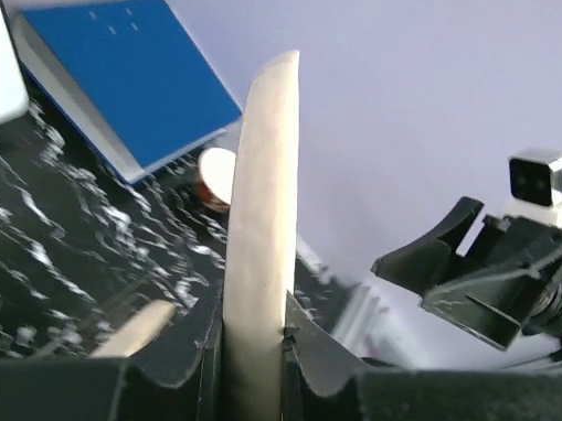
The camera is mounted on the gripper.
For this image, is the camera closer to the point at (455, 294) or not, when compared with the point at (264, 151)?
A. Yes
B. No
B
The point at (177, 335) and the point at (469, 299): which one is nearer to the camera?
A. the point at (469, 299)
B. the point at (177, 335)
B
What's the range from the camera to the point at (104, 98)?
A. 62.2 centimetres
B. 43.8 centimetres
A
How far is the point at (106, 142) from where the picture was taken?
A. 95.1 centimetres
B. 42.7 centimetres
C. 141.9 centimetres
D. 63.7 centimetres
D
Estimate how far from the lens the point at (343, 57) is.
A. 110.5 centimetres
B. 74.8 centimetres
B
